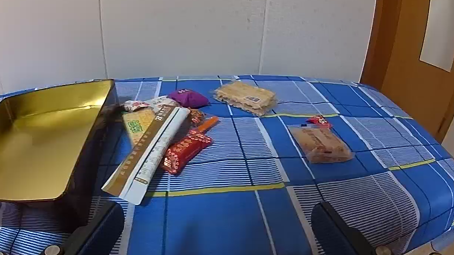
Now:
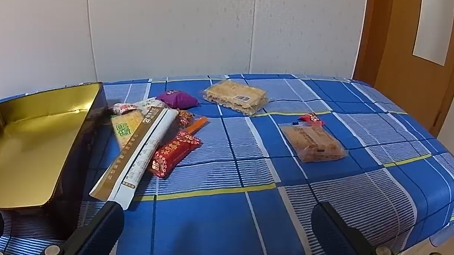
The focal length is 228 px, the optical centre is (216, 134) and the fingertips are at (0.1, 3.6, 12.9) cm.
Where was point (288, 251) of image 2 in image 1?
[296, 248]
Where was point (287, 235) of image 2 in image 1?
[295, 233]
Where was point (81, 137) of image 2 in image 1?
[94, 133]
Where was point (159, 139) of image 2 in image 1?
[171, 136]
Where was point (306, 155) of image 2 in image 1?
[314, 156]
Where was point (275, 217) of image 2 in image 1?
[284, 215]
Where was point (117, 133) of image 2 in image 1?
[129, 129]
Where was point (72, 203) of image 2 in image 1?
[84, 197]
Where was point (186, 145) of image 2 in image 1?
[197, 144]
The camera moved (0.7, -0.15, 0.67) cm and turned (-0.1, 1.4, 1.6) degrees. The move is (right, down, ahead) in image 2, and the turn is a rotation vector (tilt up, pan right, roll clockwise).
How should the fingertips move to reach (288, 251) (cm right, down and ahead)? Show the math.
Match in image 1: (296, 248)
Lens distortion: too large to triangulate
Depth by eye ~ 18.1 cm
Right of the camera ~ 6.5 cm
Down from the camera ~ 10.6 cm
Offset = (right, down, depth) - fingertips = (6.5, 10.6, 18.1) - (0.1, 3.6, 12.9) = (6.4, 7.0, 5.2) cm
Would closing now pinch that exact spot? no
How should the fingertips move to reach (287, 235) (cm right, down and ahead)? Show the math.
Match in image 1: (295, 233)
Lens distortion: too large to triangulate
Depth by eye ~ 19.5 cm
Right of the camera ~ 6.7 cm
Down from the camera ~ 9.6 cm
Offset = (right, down, depth) - fingertips = (6.7, 9.6, 19.5) - (0.1, 3.6, 12.9) = (6.6, 6.0, 6.6) cm
Would closing now pinch that exact spot? no
